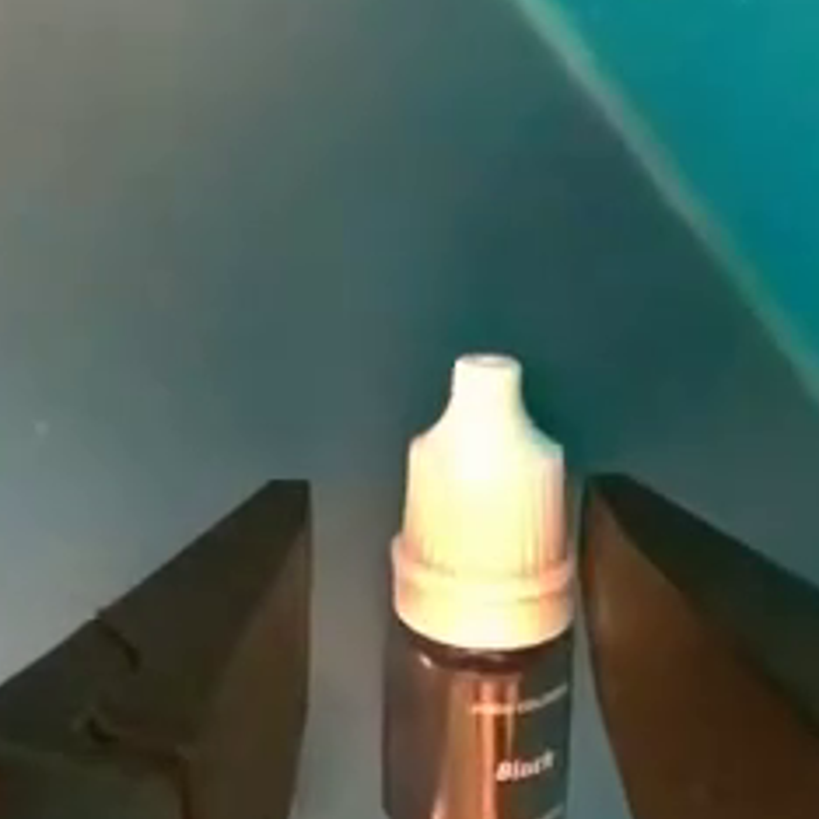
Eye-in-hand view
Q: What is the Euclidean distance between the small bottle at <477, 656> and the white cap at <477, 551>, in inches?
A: 0.4 in
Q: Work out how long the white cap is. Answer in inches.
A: 1.0 in
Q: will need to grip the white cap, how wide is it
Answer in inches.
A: 0.5 in
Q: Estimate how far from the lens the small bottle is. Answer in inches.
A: 4.0 in
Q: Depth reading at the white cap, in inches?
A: 4.0 in
